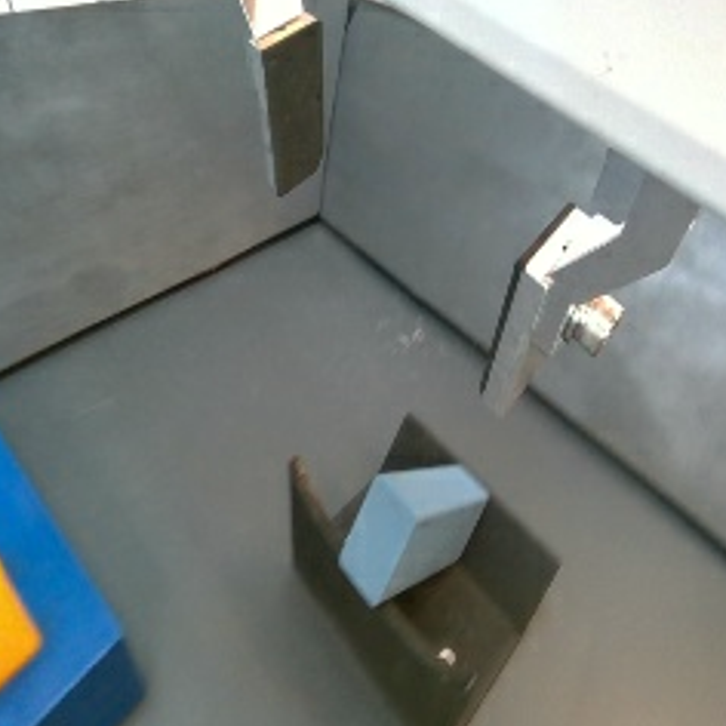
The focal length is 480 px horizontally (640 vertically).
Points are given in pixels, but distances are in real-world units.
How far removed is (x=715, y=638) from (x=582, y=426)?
0.430 ft

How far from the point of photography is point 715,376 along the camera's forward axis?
34.7 cm

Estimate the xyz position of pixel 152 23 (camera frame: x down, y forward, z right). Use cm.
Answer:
(-24.7, 45.8, -20.4)

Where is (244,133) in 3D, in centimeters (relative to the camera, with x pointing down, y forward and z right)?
(-18.2, 50.5, -12.5)

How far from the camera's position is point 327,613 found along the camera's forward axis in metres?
0.287

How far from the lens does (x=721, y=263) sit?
1.173 feet

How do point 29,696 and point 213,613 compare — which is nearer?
point 29,696

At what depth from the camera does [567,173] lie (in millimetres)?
423

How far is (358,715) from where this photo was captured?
0.257 m

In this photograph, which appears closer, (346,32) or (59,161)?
(59,161)

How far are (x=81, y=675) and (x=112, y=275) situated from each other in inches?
11.34

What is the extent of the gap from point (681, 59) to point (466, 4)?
34 mm

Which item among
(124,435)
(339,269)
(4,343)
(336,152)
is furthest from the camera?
(336,152)

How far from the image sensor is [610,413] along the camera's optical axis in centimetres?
37.4

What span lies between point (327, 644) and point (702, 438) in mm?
283

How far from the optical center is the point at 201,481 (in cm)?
33.7

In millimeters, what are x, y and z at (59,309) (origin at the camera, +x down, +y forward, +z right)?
(-34, 402, -257)

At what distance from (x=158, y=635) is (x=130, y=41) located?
15.69 inches

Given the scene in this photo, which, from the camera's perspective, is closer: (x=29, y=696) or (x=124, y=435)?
(x=29, y=696)

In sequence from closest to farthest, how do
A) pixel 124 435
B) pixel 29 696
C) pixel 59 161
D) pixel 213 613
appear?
pixel 29 696, pixel 213 613, pixel 124 435, pixel 59 161

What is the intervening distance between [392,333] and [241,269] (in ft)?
0.548

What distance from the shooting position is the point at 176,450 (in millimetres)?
352

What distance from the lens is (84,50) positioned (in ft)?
1.390
